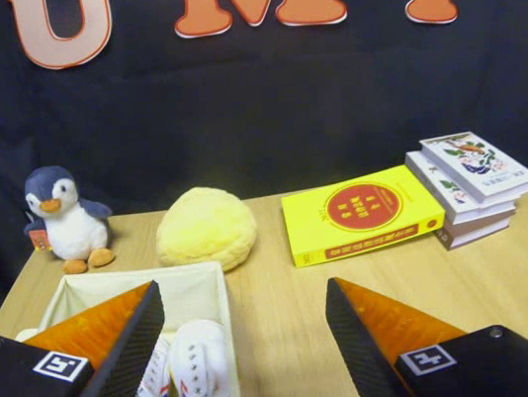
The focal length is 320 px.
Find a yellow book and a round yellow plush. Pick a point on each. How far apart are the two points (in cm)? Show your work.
Yellow book: pixel (351, 217), depth ≈ 49.5 cm
Round yellow plush: pixel (206, 232), depth ≈ 44.9 cm
Offset across the image ≈ 22.9 cm
Depth offset = 49.5 - 44.9 = 4.6 cm
Distance = √(offset across the image² + depth offset²) = √(22.9² + 4.6²) = 23.4 cm
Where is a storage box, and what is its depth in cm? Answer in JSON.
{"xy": [193, 283], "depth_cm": 29.4}
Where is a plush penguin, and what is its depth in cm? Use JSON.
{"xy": [69, 214], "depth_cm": 49.8}
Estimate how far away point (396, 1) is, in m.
0.57
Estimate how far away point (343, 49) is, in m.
0.62
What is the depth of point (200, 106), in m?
0.68
